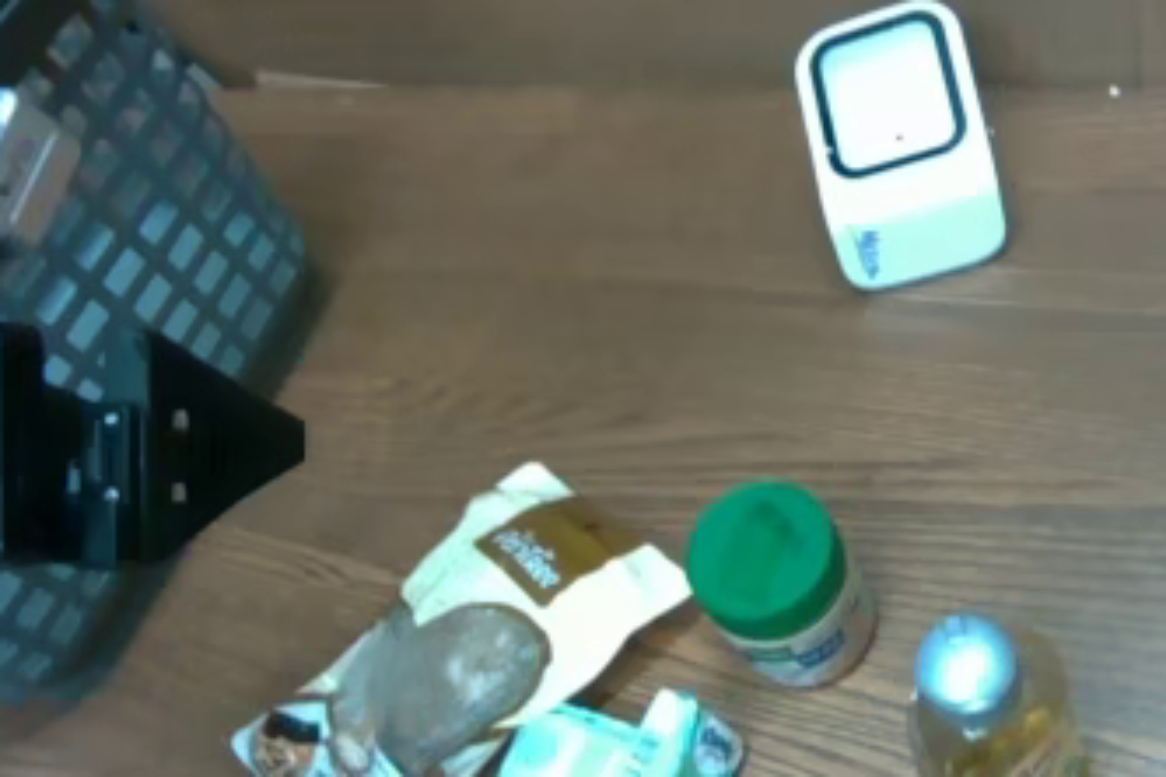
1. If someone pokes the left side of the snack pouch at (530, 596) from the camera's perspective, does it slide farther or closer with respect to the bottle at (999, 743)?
closer
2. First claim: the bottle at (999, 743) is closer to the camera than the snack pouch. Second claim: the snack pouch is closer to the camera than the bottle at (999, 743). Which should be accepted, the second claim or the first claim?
the first claim
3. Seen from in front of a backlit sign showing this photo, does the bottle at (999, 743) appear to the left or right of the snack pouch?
right
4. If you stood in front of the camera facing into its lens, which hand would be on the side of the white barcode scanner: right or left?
left
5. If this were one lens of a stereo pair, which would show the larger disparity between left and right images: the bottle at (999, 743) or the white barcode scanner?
the bottle
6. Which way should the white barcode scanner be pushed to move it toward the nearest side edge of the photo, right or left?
right
